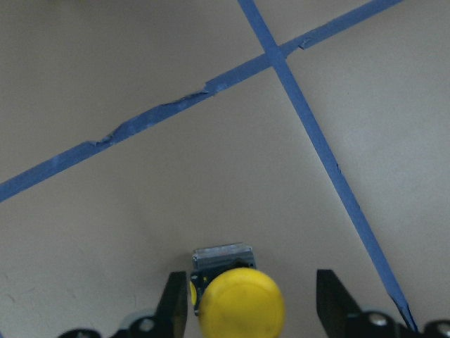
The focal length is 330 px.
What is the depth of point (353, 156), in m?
0.23
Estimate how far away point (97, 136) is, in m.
0.21
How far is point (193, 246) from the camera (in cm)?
21.3
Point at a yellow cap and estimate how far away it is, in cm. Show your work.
Pixel: (242, 303)
Edges: (200, 302), (283, 302)
Size in the image = 283 - 200 = 83 px
Actual size: about 3.6 cm
Distance = focal length * actual size / size in the image = 330 * 3.6 / 83 = 14.3 cm
